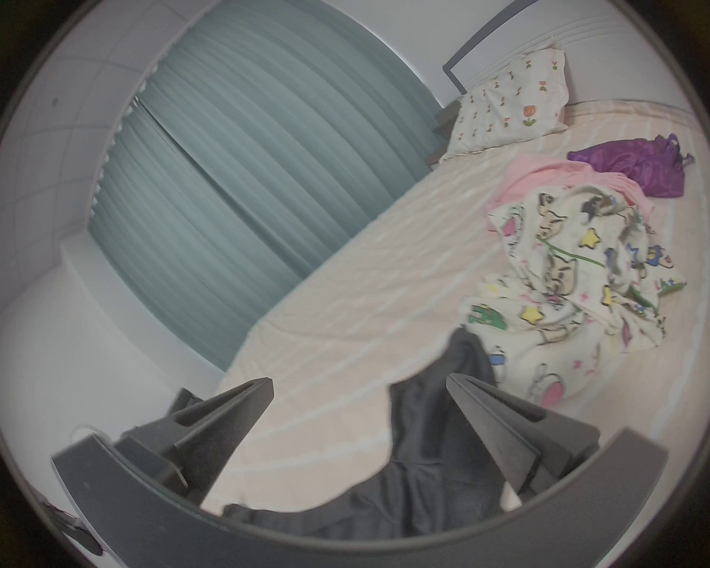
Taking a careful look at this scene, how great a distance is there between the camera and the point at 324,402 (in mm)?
292

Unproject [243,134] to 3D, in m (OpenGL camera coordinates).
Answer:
(-0.776, 1.048, -1.003)

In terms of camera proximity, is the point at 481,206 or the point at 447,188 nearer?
the point at 481,206

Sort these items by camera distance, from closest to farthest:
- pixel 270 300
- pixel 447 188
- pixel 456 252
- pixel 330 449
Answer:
1. pixel 330 449
2. pixel 456 252
3. pixel 447 188
4. pixel 270 300

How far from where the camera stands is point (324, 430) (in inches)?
9.61

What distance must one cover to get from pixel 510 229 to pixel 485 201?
236 millimetres

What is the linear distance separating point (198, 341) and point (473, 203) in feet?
8.618

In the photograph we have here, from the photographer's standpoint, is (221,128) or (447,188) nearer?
(447,188)

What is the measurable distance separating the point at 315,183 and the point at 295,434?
1.346m

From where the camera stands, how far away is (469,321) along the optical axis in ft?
0.613

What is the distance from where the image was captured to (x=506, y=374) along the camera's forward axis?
0.411 feet

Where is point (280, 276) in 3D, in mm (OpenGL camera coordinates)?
(-598, 68, -1501)

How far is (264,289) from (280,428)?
1.412m

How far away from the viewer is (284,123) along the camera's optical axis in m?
1.006

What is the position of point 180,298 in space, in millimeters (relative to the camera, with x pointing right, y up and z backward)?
(-1770, -143, -1530)

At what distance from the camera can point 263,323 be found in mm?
1102

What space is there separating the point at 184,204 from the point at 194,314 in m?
1.098

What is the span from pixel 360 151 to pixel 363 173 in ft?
0.524

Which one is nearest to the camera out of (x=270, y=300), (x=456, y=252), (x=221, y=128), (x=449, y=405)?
(x=449, y=405)

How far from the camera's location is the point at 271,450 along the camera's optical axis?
0.272m

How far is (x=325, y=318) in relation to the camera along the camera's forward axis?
537 mm

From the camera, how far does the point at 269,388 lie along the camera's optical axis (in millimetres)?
86
